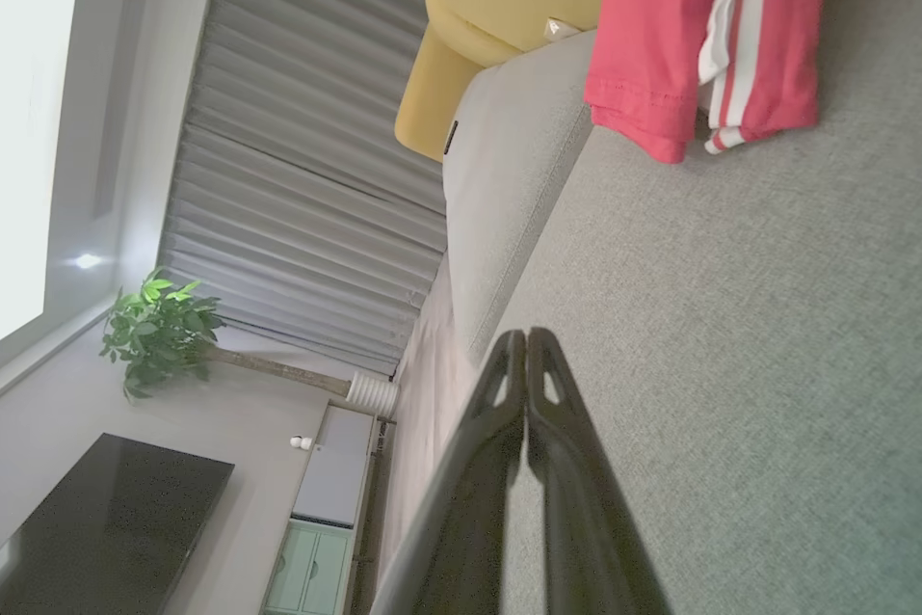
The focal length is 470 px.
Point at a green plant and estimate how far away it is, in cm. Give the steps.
Location: (162, 322)
Edges: (143, 397), (174, 287)
Apparent span = sqrt((174 - 143)**2 + (397 - 287)**2) = 114 px
Actual span ~ 75.2 cm
Distance from the camera = focal length * actual span / apparent span = 470 * 75.2 / 114 = 310.0 cm
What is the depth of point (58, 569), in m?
1.916
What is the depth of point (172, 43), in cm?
309.8
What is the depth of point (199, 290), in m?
3.756
